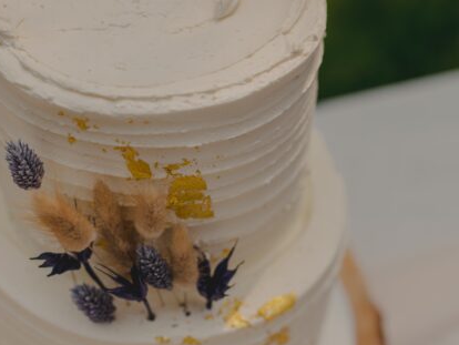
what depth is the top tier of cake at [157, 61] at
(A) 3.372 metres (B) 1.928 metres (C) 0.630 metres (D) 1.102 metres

C

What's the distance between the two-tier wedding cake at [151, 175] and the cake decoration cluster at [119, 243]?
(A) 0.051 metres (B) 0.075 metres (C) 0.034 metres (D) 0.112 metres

C

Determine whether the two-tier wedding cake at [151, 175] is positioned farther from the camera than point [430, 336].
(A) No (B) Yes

A

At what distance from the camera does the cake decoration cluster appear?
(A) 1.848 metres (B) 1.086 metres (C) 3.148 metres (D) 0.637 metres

D

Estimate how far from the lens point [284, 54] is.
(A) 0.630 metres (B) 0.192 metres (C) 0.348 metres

A

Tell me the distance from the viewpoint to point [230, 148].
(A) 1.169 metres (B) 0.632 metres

B

